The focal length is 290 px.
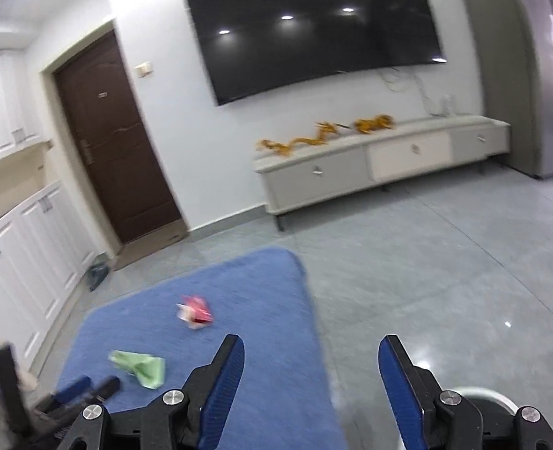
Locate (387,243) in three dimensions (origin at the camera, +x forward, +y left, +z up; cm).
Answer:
(131.4, -53.2, -8.3)

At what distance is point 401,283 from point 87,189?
2.685 metres

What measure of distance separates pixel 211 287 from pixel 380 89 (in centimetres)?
175.6

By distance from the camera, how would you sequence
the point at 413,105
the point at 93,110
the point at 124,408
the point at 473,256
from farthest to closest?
the point at 93,110
the point at 413,105
the point at 473,256
the point at 124,408

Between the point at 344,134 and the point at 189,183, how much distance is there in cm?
106.9

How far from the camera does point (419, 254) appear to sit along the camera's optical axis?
3.845 ft

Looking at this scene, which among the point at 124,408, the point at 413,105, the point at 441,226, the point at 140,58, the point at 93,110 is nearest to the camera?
the point at 124,408

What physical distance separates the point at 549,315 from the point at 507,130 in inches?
62.00

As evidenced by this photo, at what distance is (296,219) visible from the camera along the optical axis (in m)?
1.845

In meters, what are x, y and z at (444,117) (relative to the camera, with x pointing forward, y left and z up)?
(1.766, -1.186, 0.840)

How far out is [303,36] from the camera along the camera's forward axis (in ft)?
4.878

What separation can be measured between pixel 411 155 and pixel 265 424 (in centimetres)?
173.1

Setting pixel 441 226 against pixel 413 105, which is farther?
pixel 413 105

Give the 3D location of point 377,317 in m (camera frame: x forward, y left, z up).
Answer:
(0.941, -0.356, -0.324)

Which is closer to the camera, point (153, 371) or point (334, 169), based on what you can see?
point (153, 371)

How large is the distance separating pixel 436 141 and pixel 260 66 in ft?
3.865

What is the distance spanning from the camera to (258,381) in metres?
0.335

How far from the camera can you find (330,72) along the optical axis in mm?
1599

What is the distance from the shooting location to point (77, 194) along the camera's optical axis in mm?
2195

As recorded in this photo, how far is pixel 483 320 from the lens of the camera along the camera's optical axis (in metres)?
0.749

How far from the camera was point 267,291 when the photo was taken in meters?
0.498

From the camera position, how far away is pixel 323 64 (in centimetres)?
157.4

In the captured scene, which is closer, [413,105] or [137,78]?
[137,78]
